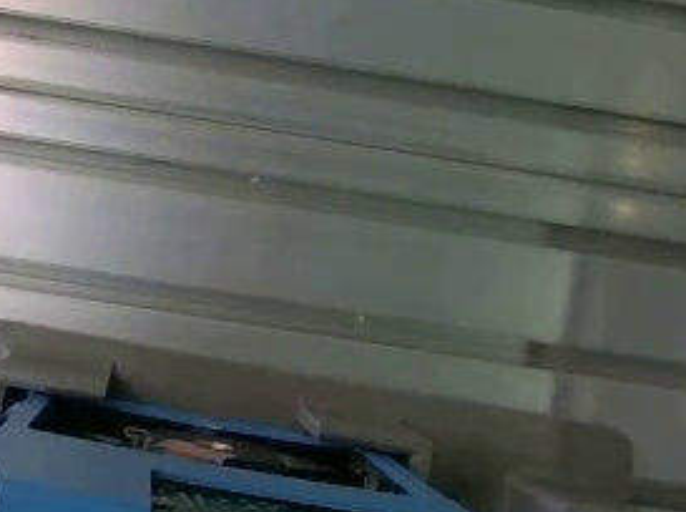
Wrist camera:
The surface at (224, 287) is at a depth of 32 cm.
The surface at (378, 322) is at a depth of 33 cm.
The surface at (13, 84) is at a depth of 31 cm.
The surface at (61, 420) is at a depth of 26 cm.
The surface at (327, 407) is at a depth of 32 cm.
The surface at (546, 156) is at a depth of 34 cm.
